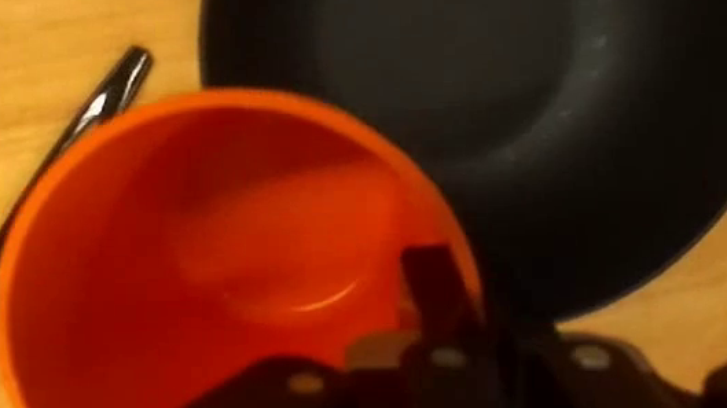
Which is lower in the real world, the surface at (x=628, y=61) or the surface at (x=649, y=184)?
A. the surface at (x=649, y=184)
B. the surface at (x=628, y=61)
B. the surface at (x=628, y=61)
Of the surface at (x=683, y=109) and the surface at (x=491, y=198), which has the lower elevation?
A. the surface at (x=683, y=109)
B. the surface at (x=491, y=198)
B. the surface at (x=491, y=198)
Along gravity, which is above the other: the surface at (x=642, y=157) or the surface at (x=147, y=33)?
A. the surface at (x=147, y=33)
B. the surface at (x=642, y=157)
B. the surface at (x=642, y=157)
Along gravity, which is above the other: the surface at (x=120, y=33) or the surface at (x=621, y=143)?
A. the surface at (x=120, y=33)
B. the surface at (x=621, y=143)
B. the surface at (x=621, y=143)
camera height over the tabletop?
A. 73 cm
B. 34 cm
B. 34 cm
